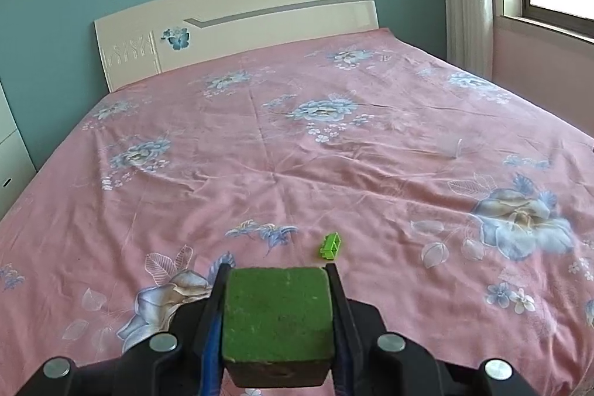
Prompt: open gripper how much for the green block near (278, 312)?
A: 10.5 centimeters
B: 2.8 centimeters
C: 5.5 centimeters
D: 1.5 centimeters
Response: B: 2.8 centimeters

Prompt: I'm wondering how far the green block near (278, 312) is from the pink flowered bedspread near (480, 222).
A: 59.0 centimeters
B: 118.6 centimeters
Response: A: 59.0 centimeters

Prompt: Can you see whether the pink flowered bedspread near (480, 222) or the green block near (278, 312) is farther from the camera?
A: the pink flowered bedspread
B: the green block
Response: A: the pink flowered bedspread

